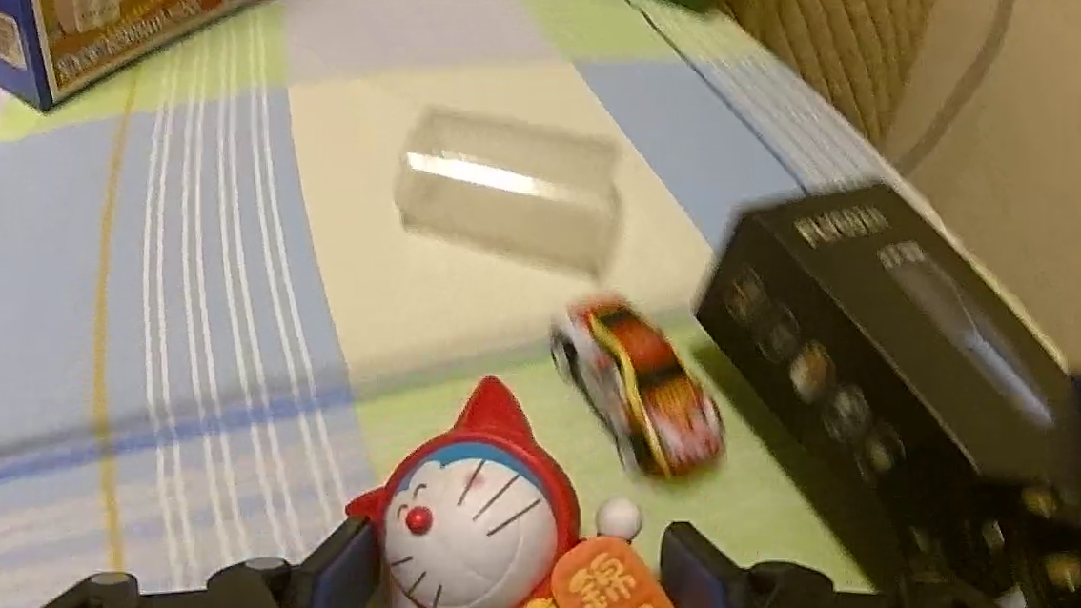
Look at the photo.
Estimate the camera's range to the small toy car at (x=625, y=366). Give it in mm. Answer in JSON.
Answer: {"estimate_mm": 202}
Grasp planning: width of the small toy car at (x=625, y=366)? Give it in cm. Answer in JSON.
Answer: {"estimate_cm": 2.9}
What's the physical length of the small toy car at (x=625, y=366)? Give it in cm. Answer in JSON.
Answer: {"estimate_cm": 6.2}
